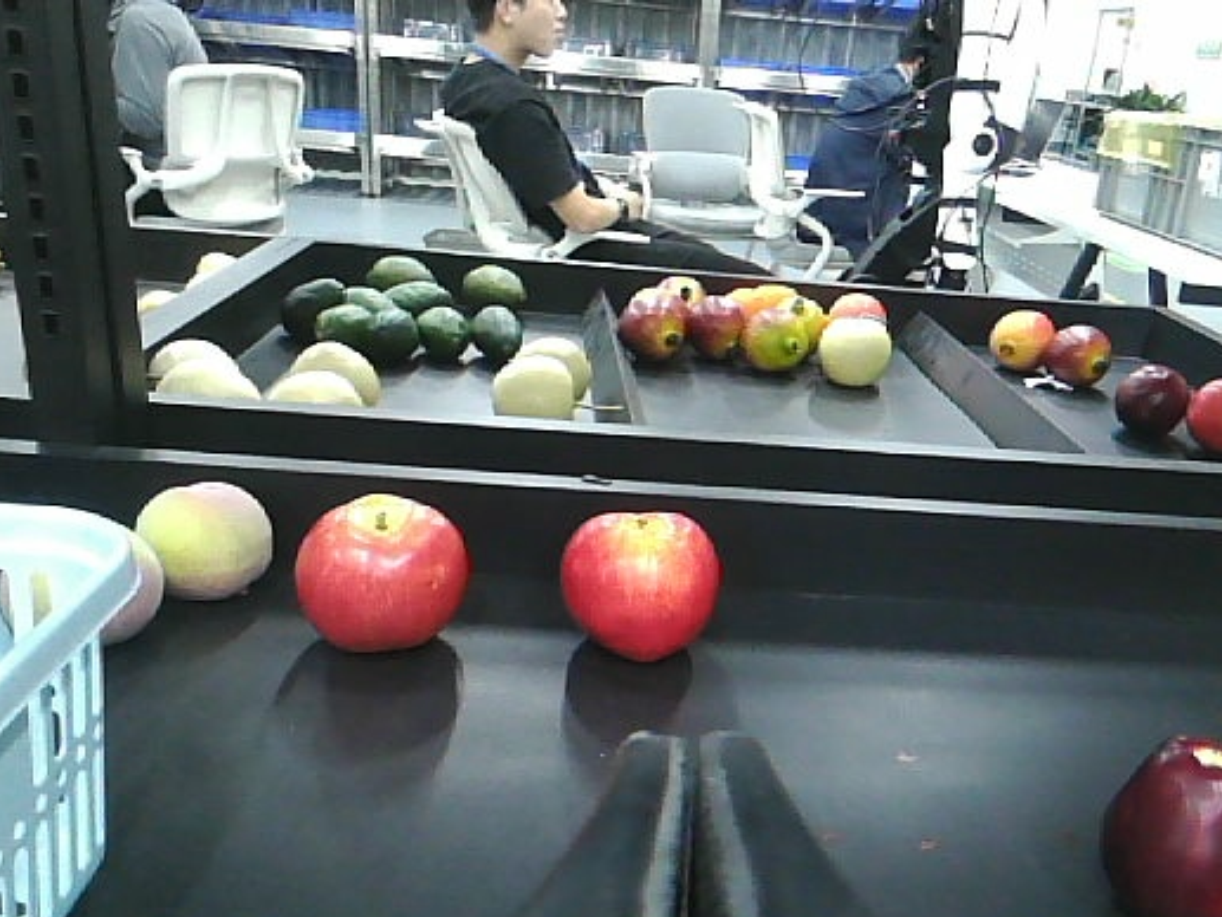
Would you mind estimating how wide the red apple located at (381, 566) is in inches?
3.9
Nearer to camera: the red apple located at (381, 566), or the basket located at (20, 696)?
basket
